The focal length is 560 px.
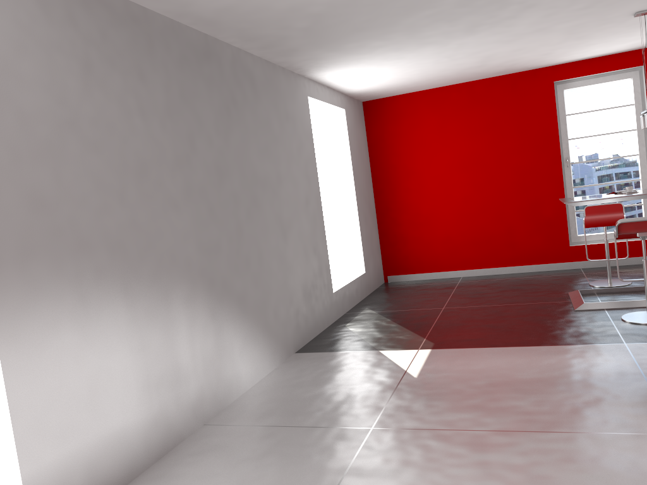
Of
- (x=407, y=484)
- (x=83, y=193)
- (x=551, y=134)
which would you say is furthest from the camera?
(x=551, y=134)

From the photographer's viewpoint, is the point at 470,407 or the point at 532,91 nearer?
the point at 470,407

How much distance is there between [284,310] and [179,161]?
1.76 meters

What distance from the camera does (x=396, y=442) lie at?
2.94 metres

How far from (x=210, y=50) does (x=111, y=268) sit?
6.35 ft

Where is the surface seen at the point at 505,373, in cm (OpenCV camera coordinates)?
(122, 88, 375)

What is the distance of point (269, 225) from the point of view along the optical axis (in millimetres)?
4710

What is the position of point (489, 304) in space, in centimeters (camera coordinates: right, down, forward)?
(174, 64, 586)

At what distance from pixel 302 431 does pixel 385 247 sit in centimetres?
502

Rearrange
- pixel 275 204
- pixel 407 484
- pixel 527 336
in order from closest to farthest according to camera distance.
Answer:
pixel 407 484 → pixel 527 336 → pixel 275 204

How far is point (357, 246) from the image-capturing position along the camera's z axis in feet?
23.8

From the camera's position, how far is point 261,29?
4.11 metres

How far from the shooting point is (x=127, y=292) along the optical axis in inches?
118

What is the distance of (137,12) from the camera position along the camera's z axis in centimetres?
331

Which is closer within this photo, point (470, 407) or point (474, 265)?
point (470, 407)

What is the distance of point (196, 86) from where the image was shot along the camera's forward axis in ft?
12.6

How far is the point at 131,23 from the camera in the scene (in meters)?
3.25

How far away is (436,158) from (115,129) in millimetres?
5369

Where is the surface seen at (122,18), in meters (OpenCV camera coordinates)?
(-1.14, -1.27, 3.17)

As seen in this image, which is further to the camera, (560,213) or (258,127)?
(560,213)

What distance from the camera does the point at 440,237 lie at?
7.77m

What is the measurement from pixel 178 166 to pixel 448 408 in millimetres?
2221

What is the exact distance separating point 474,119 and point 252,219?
4.21 m
